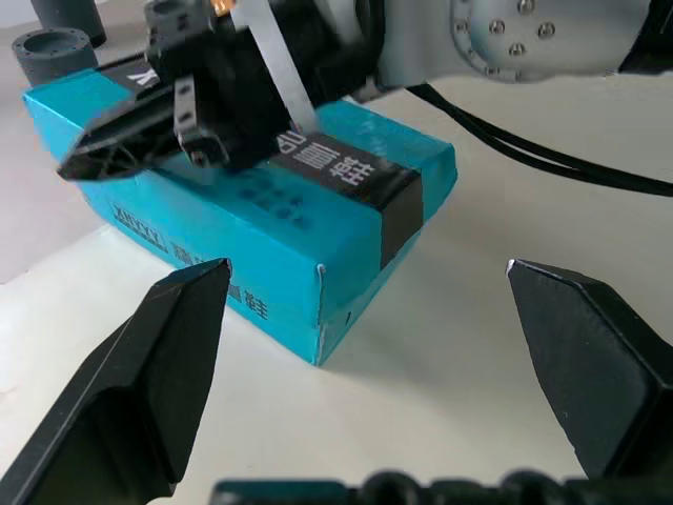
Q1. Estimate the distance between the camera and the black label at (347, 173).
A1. 20.2 cm

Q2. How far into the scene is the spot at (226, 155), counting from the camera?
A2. 16.1 cm

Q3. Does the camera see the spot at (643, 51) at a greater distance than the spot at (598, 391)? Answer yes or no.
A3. Yes

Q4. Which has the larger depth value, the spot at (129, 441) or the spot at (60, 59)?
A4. The spot at (60, 59)

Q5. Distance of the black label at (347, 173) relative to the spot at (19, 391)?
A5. 19.8 cm

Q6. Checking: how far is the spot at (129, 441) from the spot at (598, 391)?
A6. 7.6 cm

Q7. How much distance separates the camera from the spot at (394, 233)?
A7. 20.0 cm

